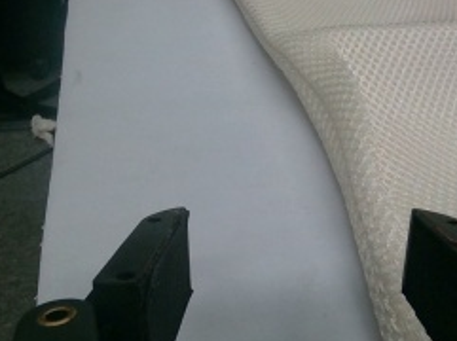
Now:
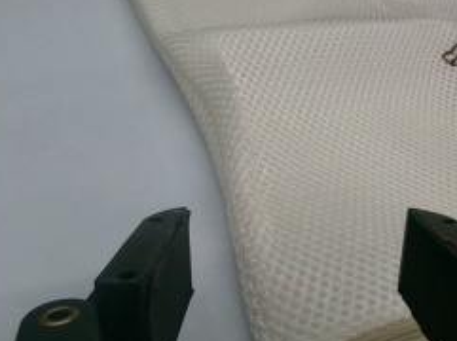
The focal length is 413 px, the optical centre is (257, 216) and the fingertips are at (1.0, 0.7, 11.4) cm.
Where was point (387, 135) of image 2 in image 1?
out of view
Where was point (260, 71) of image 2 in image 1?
[378, 69]
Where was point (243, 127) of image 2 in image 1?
[368, 121]
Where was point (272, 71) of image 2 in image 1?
[390, 69]
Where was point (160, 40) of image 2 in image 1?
[272, 41]
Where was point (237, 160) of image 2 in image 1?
[363, 153]
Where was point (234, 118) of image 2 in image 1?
[357, 112]
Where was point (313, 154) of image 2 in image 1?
[438, 154]
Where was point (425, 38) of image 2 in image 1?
out of view
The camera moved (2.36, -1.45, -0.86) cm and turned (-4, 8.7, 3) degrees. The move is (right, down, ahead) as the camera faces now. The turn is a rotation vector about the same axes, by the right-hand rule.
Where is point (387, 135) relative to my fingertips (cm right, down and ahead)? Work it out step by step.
Match in image 1: out of view, so can't triangulate
Estimated depth ≈ 22.1 cm
Right of the camera = (x − centre x) × depth / focal length = (387 − 257) × 22.1 / 413 = 7.0 cm
Down from the camera = (y − centre y) × depth / focal length = (135 − 216) × 22.1 / 413 = -4.3 cm
Offset = (right, down, depth) − fingertips = (7.0, -4.3, 22.1) − (1.0, 0.7, 11.4) = (6.0, -5.0, 10.7) cm
Between the fingers? no
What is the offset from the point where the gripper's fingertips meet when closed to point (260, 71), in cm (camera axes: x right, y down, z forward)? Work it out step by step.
Match in image 1: (378, 69)
Lens distortion: small
With the camera's turn undone = (378, 69) rotated by (4, -8.7, -3) degrees = (306, 36)
Parallax in x = 306 − 260 = 46 px
Pixels from centre = 306 − 257 = 49 px
Depth = (focal length × move right − pixels from centre × move ahead) / parallax = (413 × 2.36 − 49 × (-0.86)) / 46 = (974.68 − (-42.14)) / 46 = 1016.82 / 46 = 22.1 cm
Right of the camera = (x − centre x) × depth / focal length = (260 − 257) × 22.1 / 413 = 0.2 cm
Down from the camera = (y − centre y) × depth / focal length = (71 − 216) × 22.1 / 413 = -7.8 cm
Offset = (right, down, depth) − fingertips = (0.2, -7.8, 22.1) − (1.0, 0.7, 11.4) = (-0.8, -8.5, 10.7) cm
Between the fingers? no
